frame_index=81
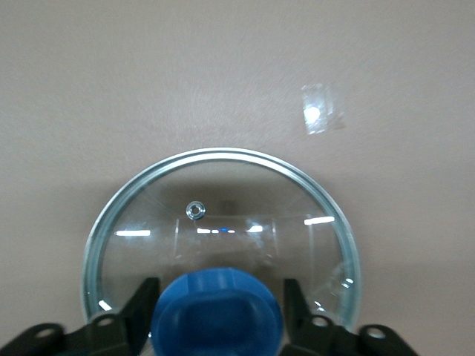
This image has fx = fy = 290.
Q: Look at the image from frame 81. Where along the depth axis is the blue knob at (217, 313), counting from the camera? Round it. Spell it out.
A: Thirteen centimetres
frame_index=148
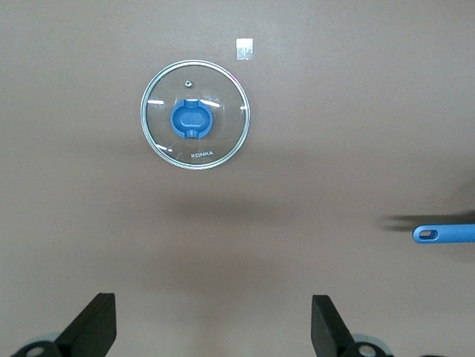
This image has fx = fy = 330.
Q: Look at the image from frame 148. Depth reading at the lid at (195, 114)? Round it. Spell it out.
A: Forty-seven centimetres
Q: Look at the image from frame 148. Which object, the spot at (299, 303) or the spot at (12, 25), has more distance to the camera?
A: The spot at (299, 303)
